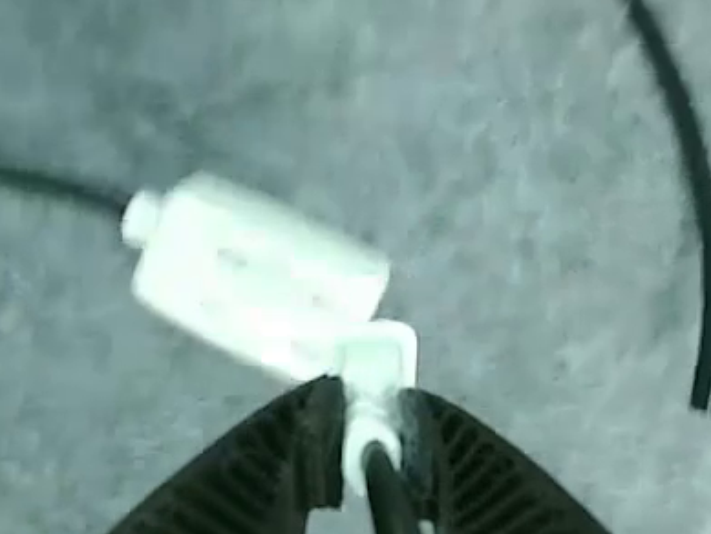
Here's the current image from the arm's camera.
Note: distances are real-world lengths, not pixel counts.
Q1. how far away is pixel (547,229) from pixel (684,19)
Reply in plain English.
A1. Estimated: 0.051 m.

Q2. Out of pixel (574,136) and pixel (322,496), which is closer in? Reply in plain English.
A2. Looks like pixel (322,496).

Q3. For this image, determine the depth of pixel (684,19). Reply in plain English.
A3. It's about 0.158 m away.

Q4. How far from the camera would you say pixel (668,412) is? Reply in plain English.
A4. 0.191 m from the camera.

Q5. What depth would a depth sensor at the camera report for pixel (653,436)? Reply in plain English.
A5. It's 0.194 m away.

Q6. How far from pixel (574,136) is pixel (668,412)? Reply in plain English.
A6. Around 0.071 m.

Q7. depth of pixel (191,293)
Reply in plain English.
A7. 0.175 m or so.

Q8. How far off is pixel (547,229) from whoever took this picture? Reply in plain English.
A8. About 0.177 m.

